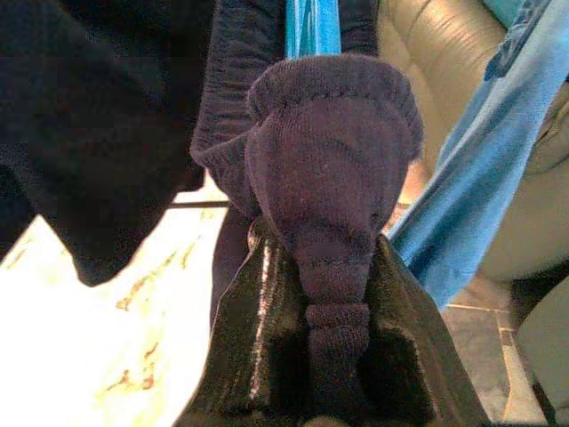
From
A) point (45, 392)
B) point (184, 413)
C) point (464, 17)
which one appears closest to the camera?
point (184, 413)

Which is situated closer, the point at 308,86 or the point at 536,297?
the point at 308,86

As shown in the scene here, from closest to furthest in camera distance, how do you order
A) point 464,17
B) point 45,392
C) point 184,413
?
point 184,413 → point 45,392 → point 464,17

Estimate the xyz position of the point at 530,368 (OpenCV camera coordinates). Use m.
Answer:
(0.571, 0.365, 0.834)

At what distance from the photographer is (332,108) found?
63mm

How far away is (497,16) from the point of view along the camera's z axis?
86.6 cm

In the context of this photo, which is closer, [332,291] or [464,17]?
[332,291]

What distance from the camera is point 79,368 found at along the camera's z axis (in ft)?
2.460

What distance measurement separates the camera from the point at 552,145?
0.693 m

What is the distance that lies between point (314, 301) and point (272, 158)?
0.026m

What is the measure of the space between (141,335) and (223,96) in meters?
0.797

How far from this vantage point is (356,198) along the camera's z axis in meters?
0.061

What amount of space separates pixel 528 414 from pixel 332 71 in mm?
1020

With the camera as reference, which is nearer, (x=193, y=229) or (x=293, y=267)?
(x=293, y=267)

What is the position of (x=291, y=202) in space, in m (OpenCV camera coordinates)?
(0.001, -0.001, 0.063)

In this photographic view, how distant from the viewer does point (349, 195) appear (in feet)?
0.200

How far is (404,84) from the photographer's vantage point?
0.067 metres

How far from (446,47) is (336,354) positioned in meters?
1.093

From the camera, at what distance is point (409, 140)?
0.223 ft

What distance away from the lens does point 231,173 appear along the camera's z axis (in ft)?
0.361

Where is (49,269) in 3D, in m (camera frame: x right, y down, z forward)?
(-0.562, 0.139, 0.863)

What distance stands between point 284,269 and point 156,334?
2.754 feet

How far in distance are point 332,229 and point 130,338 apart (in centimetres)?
86.0
